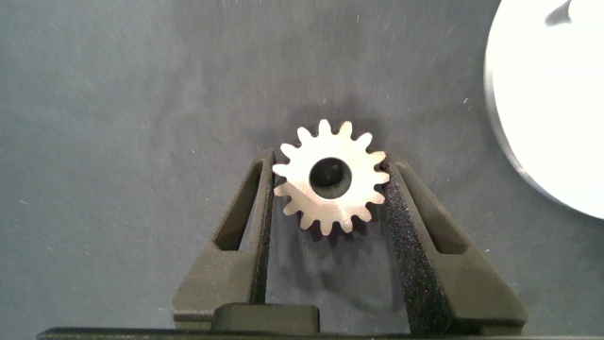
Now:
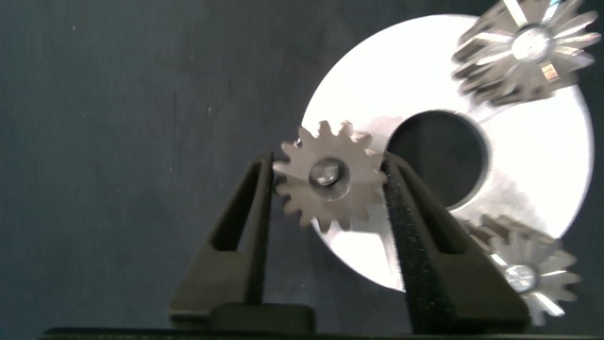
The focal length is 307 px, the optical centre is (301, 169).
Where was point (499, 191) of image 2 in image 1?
out of view
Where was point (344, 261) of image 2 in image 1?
[515, 156]
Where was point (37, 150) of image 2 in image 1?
out of view
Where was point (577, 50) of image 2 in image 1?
out of view
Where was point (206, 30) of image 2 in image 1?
out of view
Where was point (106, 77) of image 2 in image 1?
out of view
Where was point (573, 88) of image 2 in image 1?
out of view
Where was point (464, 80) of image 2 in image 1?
out of view
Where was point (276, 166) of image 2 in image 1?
on the gripper
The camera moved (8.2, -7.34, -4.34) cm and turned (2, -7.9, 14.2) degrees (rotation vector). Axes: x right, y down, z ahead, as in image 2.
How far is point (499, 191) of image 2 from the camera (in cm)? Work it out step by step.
In image 1: out of view, so can't triangulate
Depth ≈ 14.9 cm
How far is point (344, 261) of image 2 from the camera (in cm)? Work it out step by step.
In image 1: (515, 156)
Lens distortion: small
With the camera's turn undone = (515, 156) rotated by (-2, 7.9, -14.2) degrees = (574, 102)
Shift in x = 574 - 344 = 230 px
Pixels from centre = 574 - 301 = 273 px
Depth = (focal length × move right - pixels from centre × move ahead) / shift = (307 × 8.2 - 273 × (-4.34)) / 230 = (2517.4 - (-1184.82)) / 230 = 3702.22 / 230 = 16.1 cm
